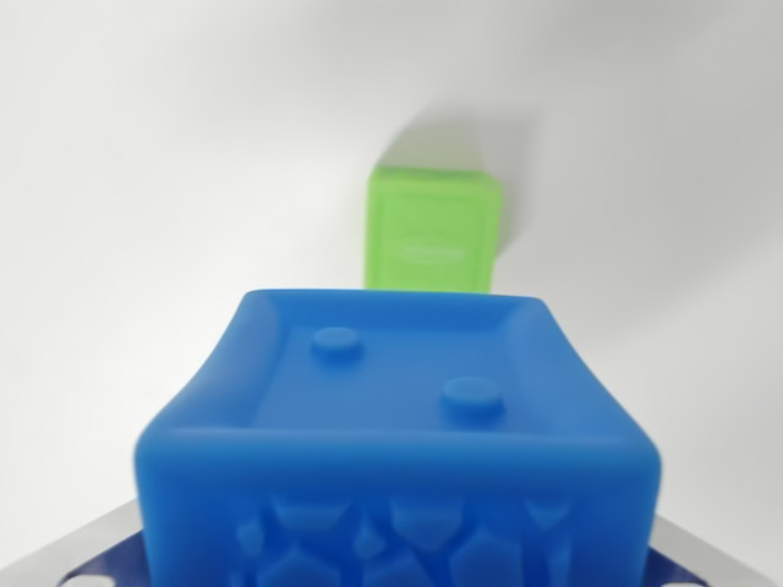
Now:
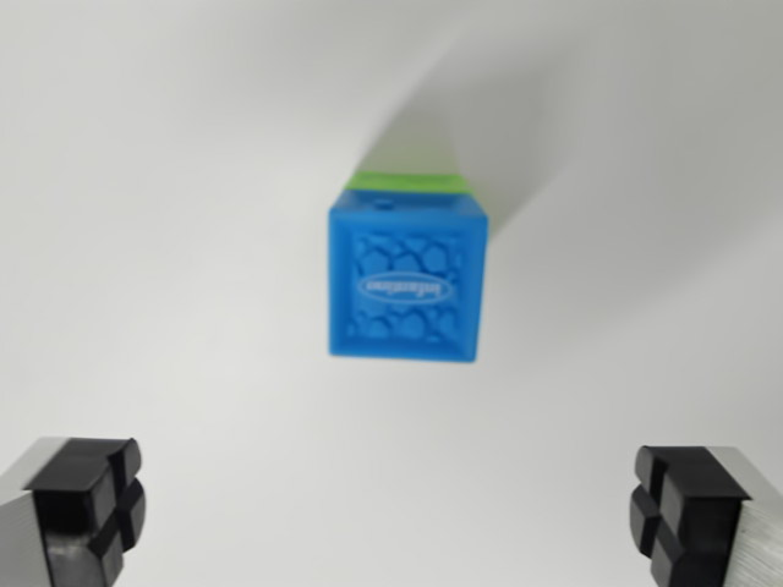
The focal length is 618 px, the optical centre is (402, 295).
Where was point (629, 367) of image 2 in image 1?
[649, 376]
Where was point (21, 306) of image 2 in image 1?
[21, 294]
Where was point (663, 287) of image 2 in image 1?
[688, 295]
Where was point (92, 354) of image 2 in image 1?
[94, 346]
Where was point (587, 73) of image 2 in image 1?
[620, 72]
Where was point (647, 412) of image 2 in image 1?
[665, 423]
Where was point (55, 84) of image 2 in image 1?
[67, 63]
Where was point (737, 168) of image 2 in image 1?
[768, 174]
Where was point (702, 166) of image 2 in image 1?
[733, 172]
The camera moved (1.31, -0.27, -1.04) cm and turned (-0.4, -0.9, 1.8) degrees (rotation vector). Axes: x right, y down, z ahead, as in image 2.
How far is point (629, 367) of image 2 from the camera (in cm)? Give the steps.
Same point in image 1: (649, 376)
Lens distortion: small
Corrected for the turn = (649, 376) rotated by (0.4, 0.9, -1.8) degrees = (662, 364)
Disparity in x = 662 - 629 = 33 px
Pixels from centre = 662 - 402 = 260 px
Depth = (focal length * move right - pixels from centre * move ahead) / disparity = (618 * 1.31 - 260 * (-1.04)) / 33 = (809.58 - (-270.4)) / 33 = 1079.98 / 33 = 32.7 cm
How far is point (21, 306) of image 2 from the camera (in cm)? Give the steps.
Same point in image 1: (21, 294)
Lens distortion: small
Corrected for the turn = (21, 294) rotated by (0.4, 0.9, -1.8) degrees = (34, 301)
Disparity in x = 34 - 21 = 13 px
Pixels from centre = 34 - 402 = -368 px
Depth = (focal length * move right - pixels from centre * move ahead) / disparity = (618 * 1.31 - (-368) * (-1.04)) / 13 = (809.58 - 382.72) / 13 = 426.86 / 13 = 32.8 cm
